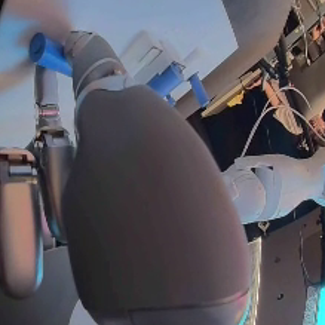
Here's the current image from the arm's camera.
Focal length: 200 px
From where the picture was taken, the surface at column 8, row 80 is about 3.8 inches away.
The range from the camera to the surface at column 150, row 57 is 6.3 inches.
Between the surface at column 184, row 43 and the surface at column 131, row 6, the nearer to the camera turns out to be the surface at column 131, row 6.
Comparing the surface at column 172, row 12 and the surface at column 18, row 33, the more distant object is the surface at column 172, row 12.
